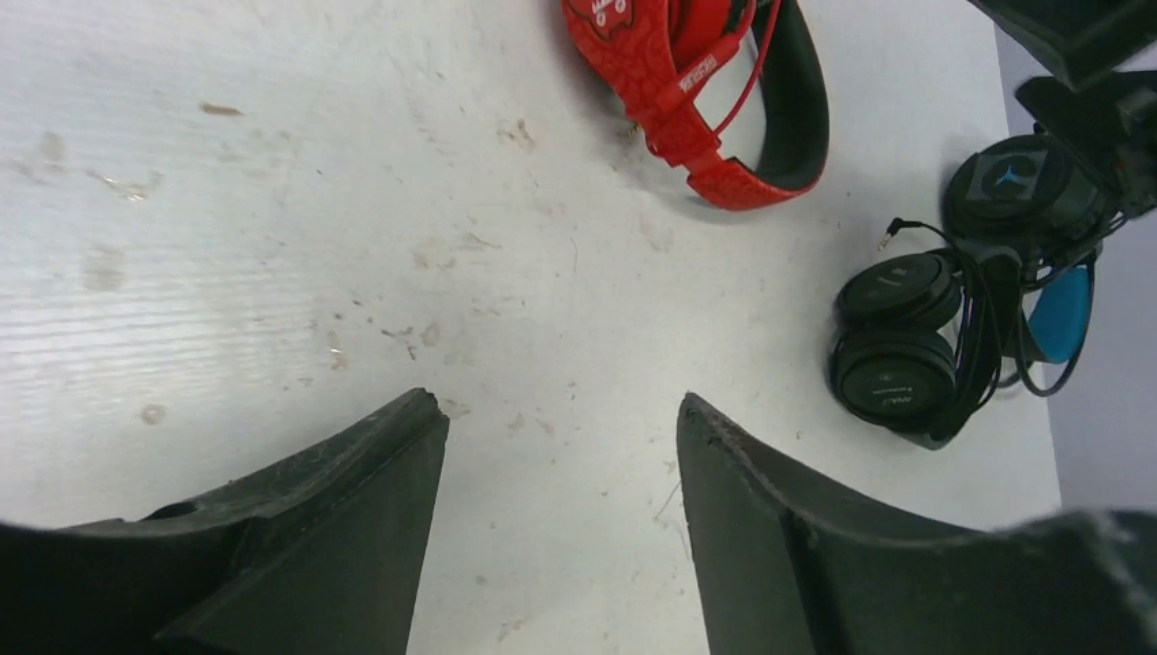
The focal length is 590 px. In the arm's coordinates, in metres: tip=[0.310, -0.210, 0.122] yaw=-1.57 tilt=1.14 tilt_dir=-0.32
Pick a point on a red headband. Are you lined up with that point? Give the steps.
Red headband: pixel (636, 37)
Going straight down, the gripper lands at: (407, 410)
Error right in the picture ≈ 0.069 m
Error up in the picture ≈ 0.160 m
Picture right, in the arm's axes = (cos(yaw), sin(yaw)) = (cos(-1.57), sin(-1.57)) = (0.001, -1.000)
Picture up, in the arm's axes = (-sin(yaw), cos(yaw)) = (1.000, 0.001)
Move = error right · picture right + error up · picture up = 0.069 · (0.001, -1.000) + 0.160 · (1.000, 0.001) = (0.160, -0.069) m
Target = tip + move = (0.310, -0.210) + (0.160, -0.069) = (0.470, -0.279) m
Distance to move = √(0.160² + (-0.069)²) = 0.174 m
Lined up (within 0.02 m)? 0.174 ≥ 0.02, so no
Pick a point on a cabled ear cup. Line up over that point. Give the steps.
Cabled ear cup: pixel (894, 365)
Going straight down, the gripper lands at: (407, 410)
Error right in the picture ≈ 0.278 m
Error up in the picture ≈ 0.033 m
Picture right, in the arm's axes = (cos(yaw), sin(yaw)) = (cos(-1.57), sin(-1.57)) = (0.001, -1.000)
Picture up, in the arm's axes = (-sin(yaw), cos(yaw)) = (1.000, 0.001)
Move = error right · picture right + error up · picture up = 0.278 · (0.001, -1.000) + 0.033 · (1.000, 0.001) = (0.033, -0.278) m
Target = tip + move = (0.310, -0.210) + (0.033, -0.278) = (0.343, -0.488) m
Distance to move = √(0.033² + (-0.278)²) = 0.280 m
Lined up to begin with (within 0.02 m)? 0.280 ≥ 0.02, so no
